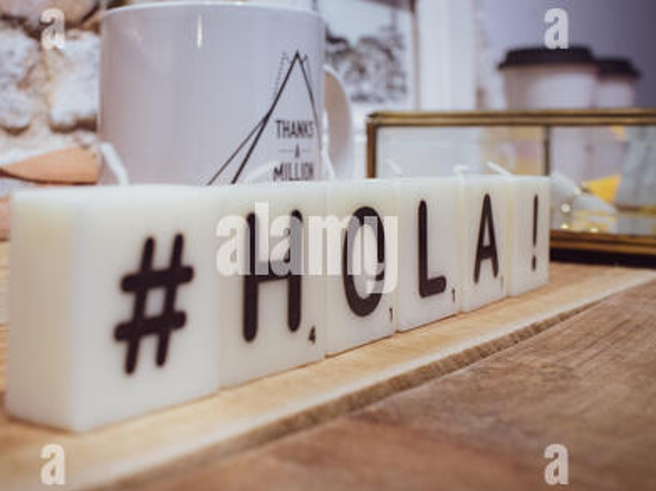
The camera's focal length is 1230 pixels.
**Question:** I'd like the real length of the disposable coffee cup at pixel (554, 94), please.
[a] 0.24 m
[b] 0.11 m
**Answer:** b

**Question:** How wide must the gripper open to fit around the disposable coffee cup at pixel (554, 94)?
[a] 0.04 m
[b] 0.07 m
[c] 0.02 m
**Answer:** b

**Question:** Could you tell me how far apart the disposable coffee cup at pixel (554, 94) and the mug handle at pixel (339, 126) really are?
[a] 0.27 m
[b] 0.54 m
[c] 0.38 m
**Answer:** b

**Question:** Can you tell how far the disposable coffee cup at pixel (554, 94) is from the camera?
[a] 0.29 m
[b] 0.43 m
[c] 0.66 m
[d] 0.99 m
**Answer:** d

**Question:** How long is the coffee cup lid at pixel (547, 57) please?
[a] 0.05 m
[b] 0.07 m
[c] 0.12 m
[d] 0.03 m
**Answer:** b

